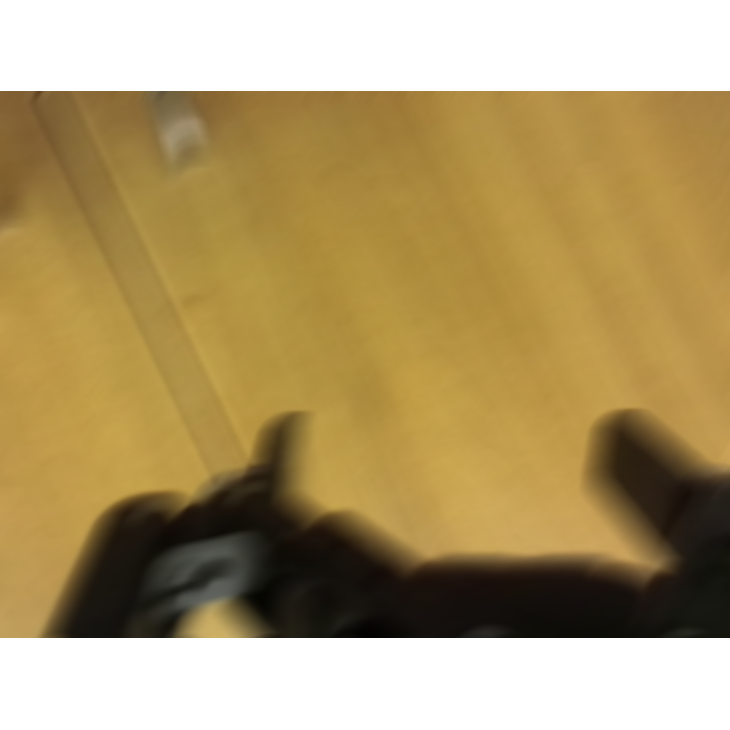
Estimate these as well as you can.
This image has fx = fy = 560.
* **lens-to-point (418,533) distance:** 0.240 m.
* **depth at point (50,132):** 0.222 m.
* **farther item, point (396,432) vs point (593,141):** Point (593,141).
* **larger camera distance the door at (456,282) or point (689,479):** The door at (456,282).
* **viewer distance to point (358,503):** 0.235 m.
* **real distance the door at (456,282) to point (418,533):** 0.115 m.
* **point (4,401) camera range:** 0.204 m.
